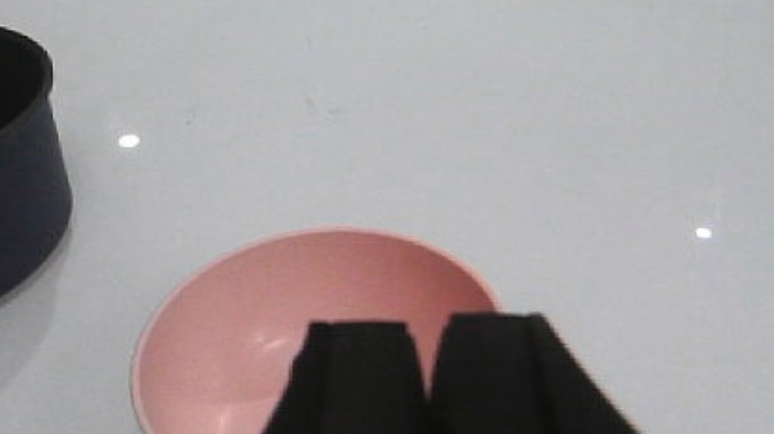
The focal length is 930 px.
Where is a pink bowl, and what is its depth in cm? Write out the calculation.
Pixel: (219, 344)
Edge pixels: (137, 419), (444, 253)
Apparent span = √((444 − 137)² + (419 − 253)²) = 349 px
True span ≈ 13.5 cm
Distance = focal length × true span / apparent span = 930 × 13.5 / 349 = 36.0 cm
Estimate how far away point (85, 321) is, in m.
0.428
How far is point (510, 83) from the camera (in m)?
0.615
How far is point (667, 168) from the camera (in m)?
0.529
